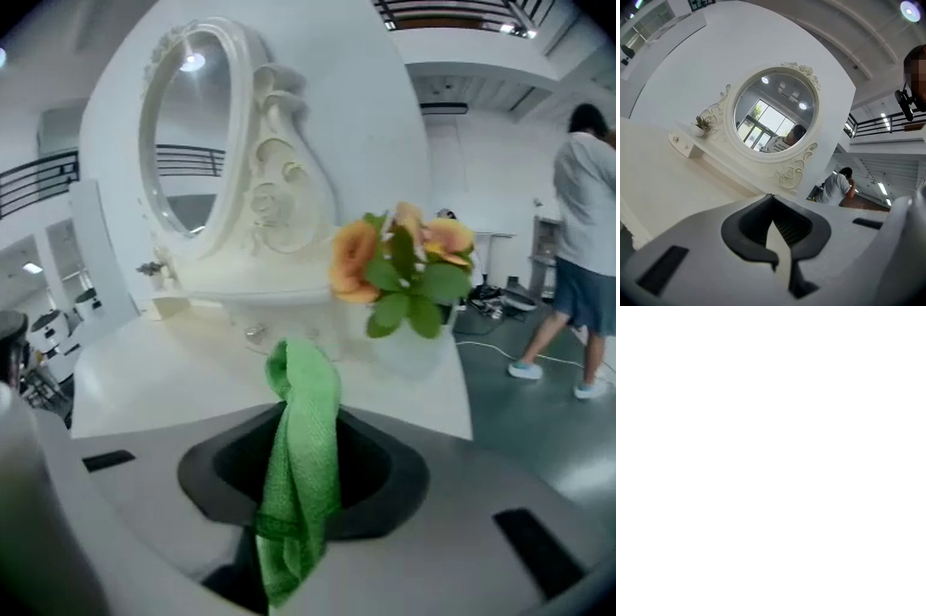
### Where along the depth axis is the point at (454, 243), counting from the camera in metres? Reply in plain English.
Seen from the camera, the point at (454, 243) lies at a depth of 0.099 m.

### The point at (326, 172) farther than the point at (352, 289) by in metres? Reply in plain English.
Relative to the point at (352, 289), the point at (326, 172) is further back by 0.112 m.

### Who's farther from the camera here, the point at (189, 316) or the point at (296, 296)? Reply in plain English.
Looking at the point at (189, 316) and the point at (296, 296), the one further back is the point at (189, 316).

### From the camera's point of view, is the point at (390, 240) or the point at (241, 222) farther away? Reply in plain English.
Between the point at (241, 222) and the point at (390, 240), the more distant from the lens is the point at (241, 222).

